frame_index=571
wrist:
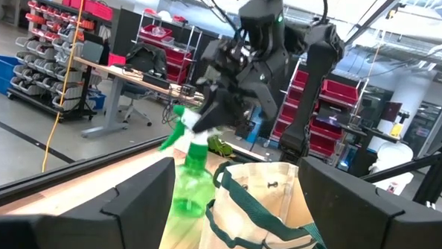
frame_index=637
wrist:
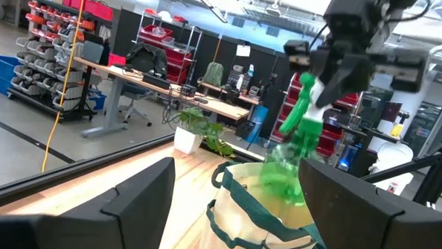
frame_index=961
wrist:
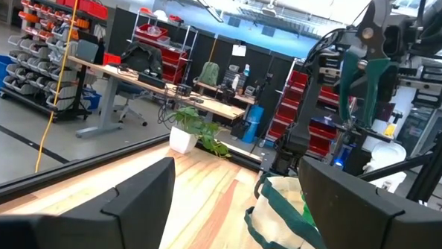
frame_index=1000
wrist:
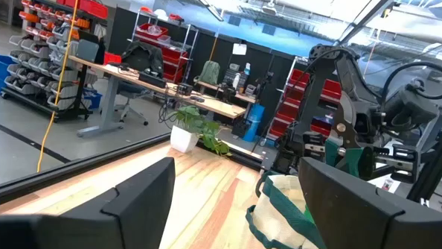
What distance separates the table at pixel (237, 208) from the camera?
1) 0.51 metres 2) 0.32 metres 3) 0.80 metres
1
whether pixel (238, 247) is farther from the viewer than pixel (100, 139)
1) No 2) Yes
1
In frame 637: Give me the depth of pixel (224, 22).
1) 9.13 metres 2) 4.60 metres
2
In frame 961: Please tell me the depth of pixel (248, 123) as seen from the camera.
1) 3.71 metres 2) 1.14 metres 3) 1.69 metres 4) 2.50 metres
1
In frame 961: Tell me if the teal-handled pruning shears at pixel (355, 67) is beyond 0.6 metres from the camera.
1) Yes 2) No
2
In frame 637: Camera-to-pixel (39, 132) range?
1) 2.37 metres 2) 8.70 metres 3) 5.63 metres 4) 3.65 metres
1
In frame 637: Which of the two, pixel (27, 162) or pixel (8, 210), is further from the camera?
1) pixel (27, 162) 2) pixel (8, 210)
1
